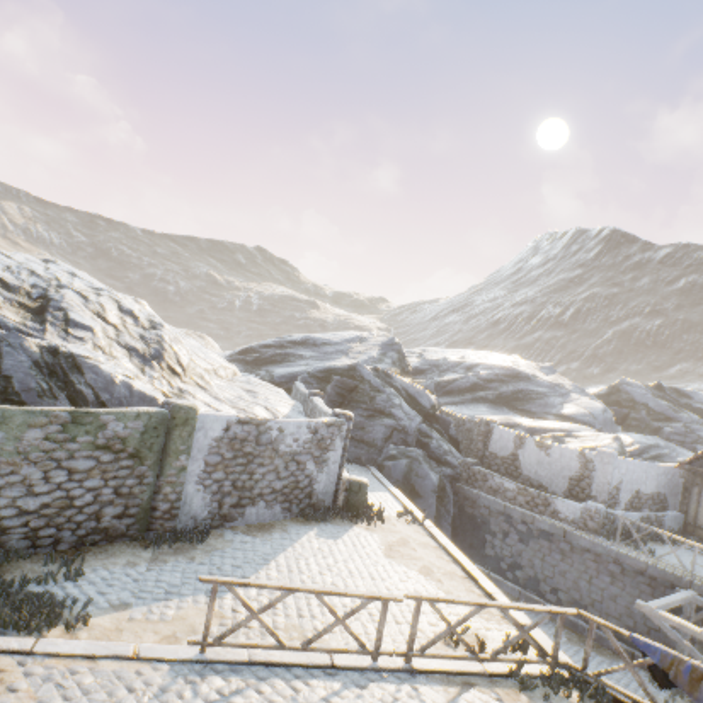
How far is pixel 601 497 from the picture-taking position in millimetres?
21552

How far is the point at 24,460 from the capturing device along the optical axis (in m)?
10.9

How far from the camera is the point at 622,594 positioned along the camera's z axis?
19.2 meters

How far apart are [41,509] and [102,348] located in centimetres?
847

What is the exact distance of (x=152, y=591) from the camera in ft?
34.9

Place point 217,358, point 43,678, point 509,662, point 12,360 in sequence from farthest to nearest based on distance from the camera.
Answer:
point 217,358, point 12,360, point 509,662, point 43,678

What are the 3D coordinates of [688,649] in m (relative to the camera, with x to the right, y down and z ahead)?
(9.00, 7.96, 14.42)

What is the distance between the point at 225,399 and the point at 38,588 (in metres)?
12.0

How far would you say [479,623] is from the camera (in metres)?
11.7

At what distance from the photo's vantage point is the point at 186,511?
1372 centimetres

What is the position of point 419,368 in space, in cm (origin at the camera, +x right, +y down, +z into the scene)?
(494, 129, 3903)

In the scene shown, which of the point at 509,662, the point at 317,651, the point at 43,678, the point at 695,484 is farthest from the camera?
the point at 695,484

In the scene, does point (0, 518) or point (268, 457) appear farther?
point (268, 457)

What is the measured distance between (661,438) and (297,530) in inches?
1277

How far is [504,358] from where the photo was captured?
41737 mm

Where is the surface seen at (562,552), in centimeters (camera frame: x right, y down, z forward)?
(828, 789, 2123)

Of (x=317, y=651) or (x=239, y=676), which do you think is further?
(x=317, y=651)

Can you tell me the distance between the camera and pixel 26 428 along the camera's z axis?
1086 cm

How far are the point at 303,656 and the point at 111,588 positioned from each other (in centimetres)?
397

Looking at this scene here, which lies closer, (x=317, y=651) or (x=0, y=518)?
(x=317, y=651)

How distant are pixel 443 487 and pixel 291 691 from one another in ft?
58.6

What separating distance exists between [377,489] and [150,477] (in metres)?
10.9

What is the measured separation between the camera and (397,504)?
20.1 m
